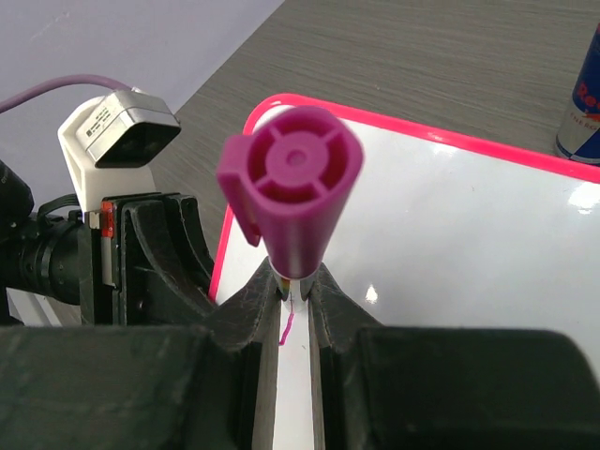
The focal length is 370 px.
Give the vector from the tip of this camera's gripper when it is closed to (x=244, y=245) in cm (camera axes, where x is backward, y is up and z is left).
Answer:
(-6.0, 0.6, 3.0)

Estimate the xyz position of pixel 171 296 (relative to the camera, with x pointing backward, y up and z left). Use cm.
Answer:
(-20.7, -4.1, 7.4)

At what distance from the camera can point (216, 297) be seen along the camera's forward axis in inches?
8.78

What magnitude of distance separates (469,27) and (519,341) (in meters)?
0.531

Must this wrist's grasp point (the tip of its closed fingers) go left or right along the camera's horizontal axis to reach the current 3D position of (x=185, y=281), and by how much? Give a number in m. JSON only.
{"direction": "left", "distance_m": 0.065}

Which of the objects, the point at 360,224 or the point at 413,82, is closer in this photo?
the point at 360,224

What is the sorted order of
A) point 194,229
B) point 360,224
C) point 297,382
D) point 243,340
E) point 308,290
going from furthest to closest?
1. point 194,229
2. point 297,382
3. point 360,224
4. point 308,290
5. point 243,340

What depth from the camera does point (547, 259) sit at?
0.462ft

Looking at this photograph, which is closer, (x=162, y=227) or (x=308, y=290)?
(x=308, y=290)

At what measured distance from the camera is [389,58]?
0.477 meters

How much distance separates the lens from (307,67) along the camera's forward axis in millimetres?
525

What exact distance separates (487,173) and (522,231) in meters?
0.026

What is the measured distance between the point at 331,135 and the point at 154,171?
53.1cm

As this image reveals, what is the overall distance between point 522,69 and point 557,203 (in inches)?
13.45

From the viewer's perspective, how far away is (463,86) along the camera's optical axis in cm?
41.5

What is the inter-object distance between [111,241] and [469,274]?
18.4cm

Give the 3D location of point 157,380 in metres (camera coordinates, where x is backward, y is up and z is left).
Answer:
(-0.031, -0.013, 0.012)

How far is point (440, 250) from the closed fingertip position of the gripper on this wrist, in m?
0.065

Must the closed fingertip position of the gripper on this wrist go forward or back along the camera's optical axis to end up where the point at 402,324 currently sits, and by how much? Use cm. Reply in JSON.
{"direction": "forward", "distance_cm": 2.9}

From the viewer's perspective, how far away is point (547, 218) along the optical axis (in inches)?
5.48

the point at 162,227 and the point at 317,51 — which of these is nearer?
the point at 162,227

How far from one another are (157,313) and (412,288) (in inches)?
5.63

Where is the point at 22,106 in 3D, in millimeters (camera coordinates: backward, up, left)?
(-488, 159, 375)

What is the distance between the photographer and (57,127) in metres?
0.527

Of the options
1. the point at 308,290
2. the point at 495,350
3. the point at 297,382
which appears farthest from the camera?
the point at 297,382

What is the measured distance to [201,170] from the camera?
19.63 inches

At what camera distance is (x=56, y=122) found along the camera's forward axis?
0.524m
